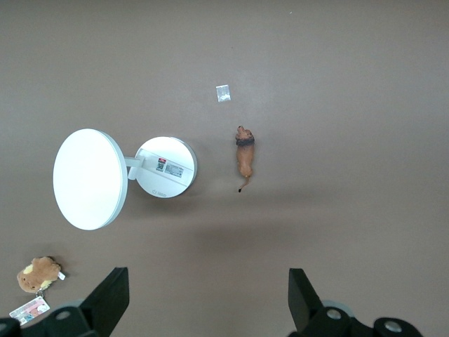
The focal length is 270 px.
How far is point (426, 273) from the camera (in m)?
0.549
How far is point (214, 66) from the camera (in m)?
0.522
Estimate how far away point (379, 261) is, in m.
0.551
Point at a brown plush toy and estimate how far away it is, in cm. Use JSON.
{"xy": [35, 279], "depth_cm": 55.8}
